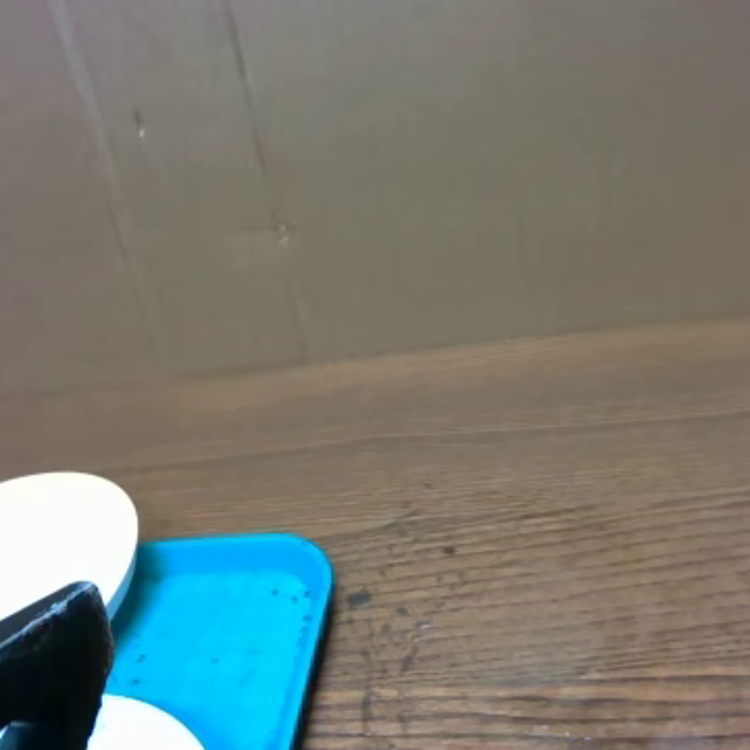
<question>Relative to my fingertips, how far to the side is the white plate at <34, 534>?</question>
<answer>Best guess: 247 mm left.</answer>
<question>Fingertips: closer than 500 mm to the tray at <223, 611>?</question>
<answer>yes</answer>
<question>Report the distance the white plate at <34, 534> lies ahead of the fingertips along the gripper's heading.</question>
<answer>264 mm or so.</answer>
